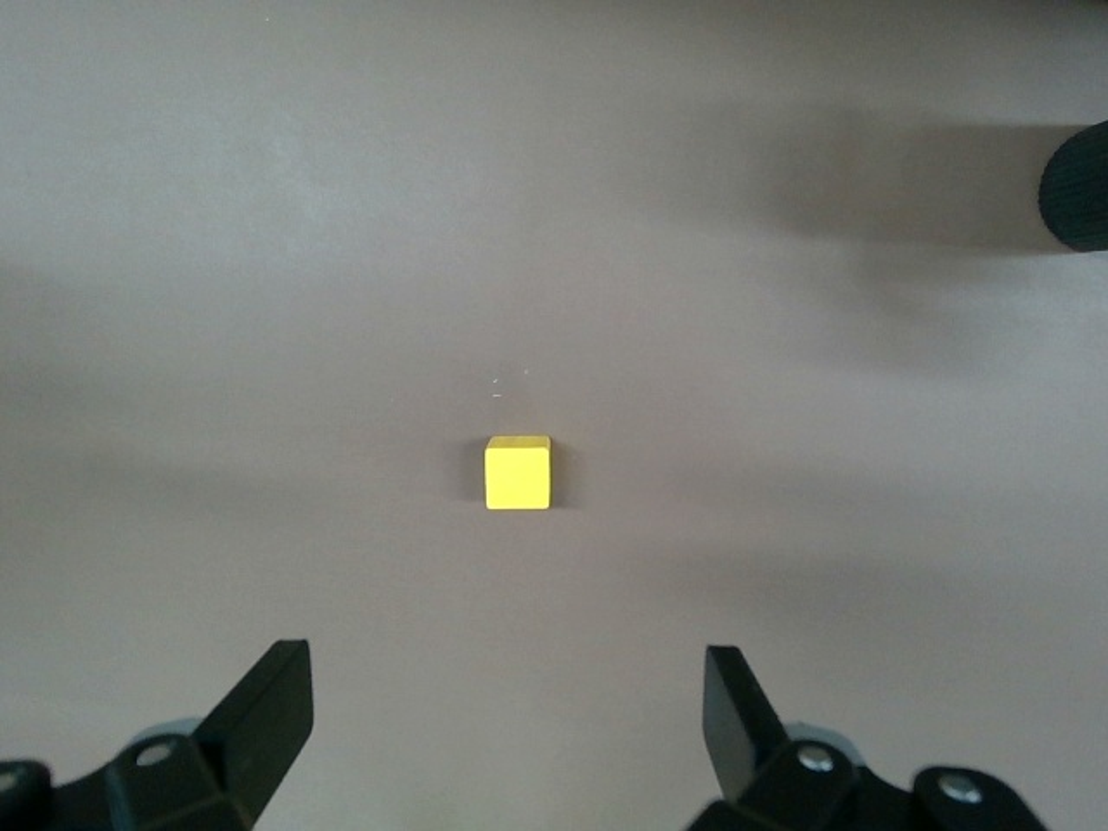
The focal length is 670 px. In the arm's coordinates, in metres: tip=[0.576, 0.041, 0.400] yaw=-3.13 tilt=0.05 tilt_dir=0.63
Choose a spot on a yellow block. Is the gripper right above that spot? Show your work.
Yellow block: pixel (516, 459)
Going straight down, the gripper lands at: (558, 421)
Error right in the image ≈ -0.030 m
Error up in the image ≈ -0.020 m
Image right, in the arm's axes = (cos(yaw), sin(yaw)) = (cos(-3.13), sin(-3.13)) = (-1.000, -0.012)
Image up, in the arm's axes = (-sin(yaw), cos(yaw)) = (0.012, -1.000)
Move = error right × image right + error up × image up = -0.030 × (-1.000, -0.012) + (-0.020) × (0.012, -1.000) = (0.030, 0.020) m
Goal = tip + move = (0.576, 0.041) + (0.030, 0.020) = (0.606, 0.061) m
Distance to move = √(0.030² + 0.020²) = 0.036 m
Lined up (within 0.02 m)? 0.036 ≥ 0.02, so no
